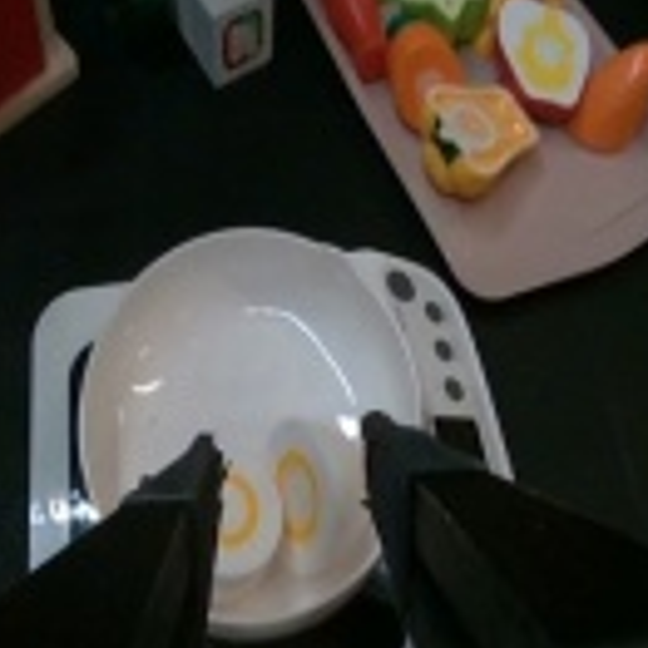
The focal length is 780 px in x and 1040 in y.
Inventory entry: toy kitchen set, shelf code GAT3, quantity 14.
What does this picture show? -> A dark two-fingered gripper reaches over a round white bowl-like dish holding two egg-like pieces with yellow rings, with colourful toy food on a pale pink board nearby.
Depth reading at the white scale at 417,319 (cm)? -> ~33.9 centimetres.
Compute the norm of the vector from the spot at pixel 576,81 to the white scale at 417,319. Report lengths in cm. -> ~15.6 centimetres.
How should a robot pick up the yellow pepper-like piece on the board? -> Grip it gently by its sides and lift it straight up so it doesn't knock the pieces beside it.
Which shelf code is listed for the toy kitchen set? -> GAT3
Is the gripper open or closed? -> The gripper is open, with a clear gap between its two fingers.
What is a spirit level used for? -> It is used to check whether a surface is perfectly horizontal or vertical.
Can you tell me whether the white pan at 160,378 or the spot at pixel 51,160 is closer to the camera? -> The white pan at 160,378.
